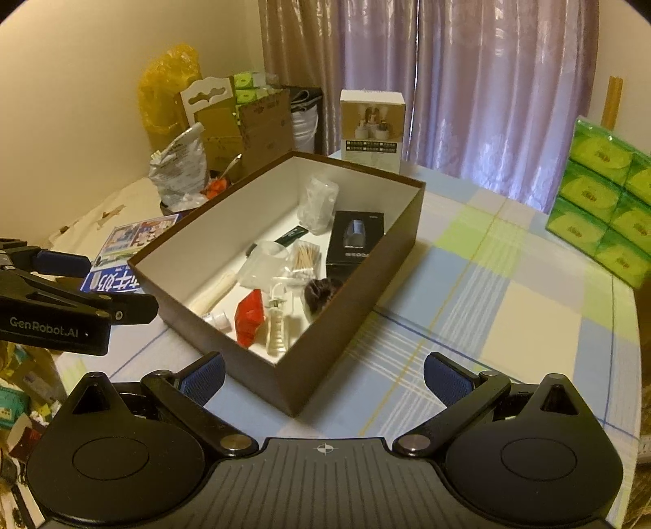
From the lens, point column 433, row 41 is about 1027mm away.
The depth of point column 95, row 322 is 98mm.
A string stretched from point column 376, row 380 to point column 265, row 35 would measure 2044mm.
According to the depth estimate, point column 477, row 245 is 483mm from the camera.
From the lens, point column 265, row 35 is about 1439mm away.
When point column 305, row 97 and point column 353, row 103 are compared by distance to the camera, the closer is point column 353, row 103.
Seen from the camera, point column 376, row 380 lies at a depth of 329mm.
